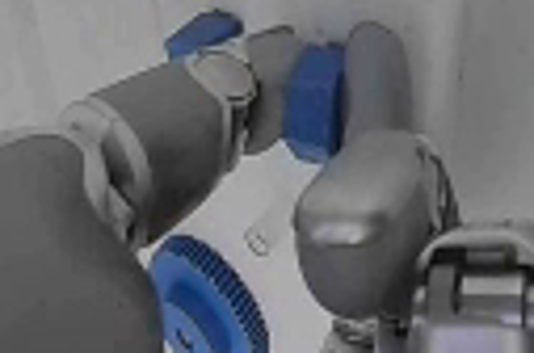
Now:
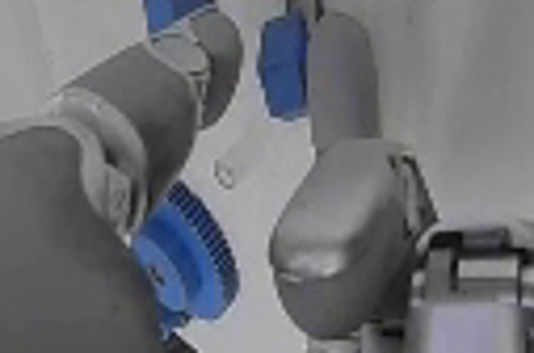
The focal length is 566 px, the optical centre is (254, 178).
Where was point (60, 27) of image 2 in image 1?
[76, 87]
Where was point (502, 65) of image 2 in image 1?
out of view
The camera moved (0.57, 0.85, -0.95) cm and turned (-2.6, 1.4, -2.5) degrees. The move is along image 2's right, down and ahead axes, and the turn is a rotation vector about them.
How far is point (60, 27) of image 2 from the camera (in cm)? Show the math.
Match in image 1: (76, 87)
Lens distortion: too large to triangulate
Estimated depth ≈ 23.3 cm
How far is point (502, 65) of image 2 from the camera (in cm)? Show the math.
Match in image 1: out of view, so can't triangulate
Estimated depth ≈ 11.6 cm
